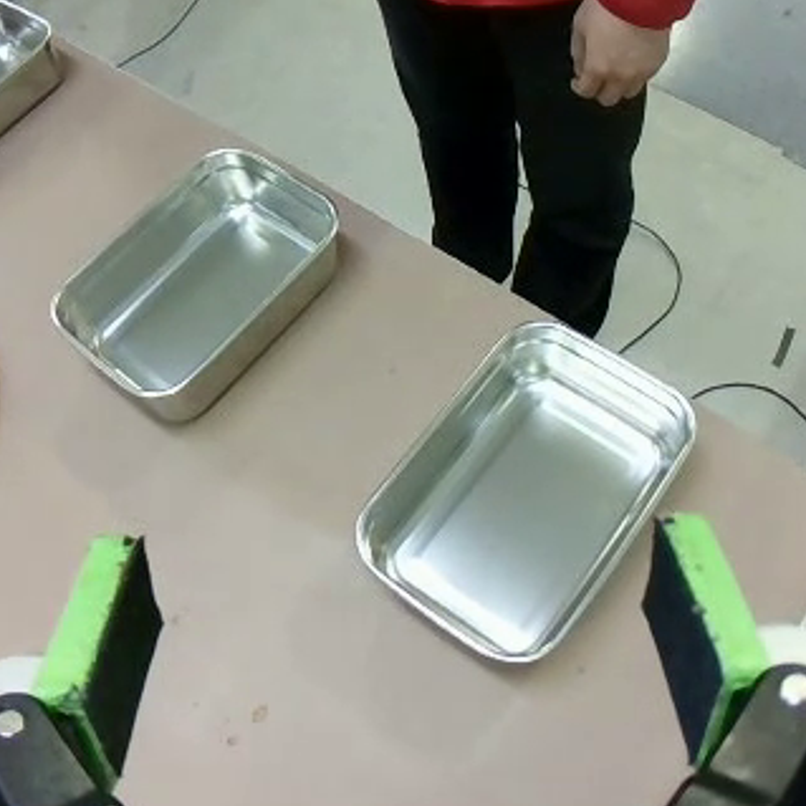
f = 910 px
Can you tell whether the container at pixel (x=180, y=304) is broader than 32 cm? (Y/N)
N.
